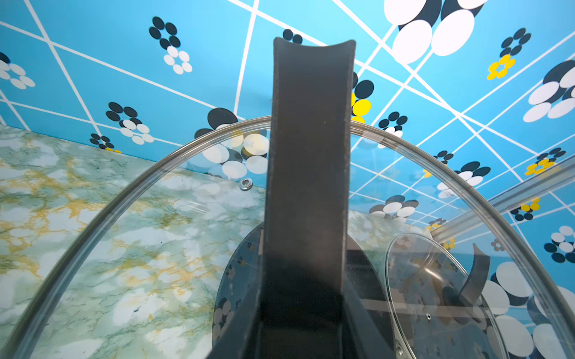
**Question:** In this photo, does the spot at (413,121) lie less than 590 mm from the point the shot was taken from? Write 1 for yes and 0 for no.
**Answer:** 1

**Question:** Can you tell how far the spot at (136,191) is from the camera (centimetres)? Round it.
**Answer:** 16 cm

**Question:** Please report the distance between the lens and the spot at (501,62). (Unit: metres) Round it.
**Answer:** 0.33 m

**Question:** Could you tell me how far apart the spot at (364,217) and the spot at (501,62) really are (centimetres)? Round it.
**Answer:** 43 cm

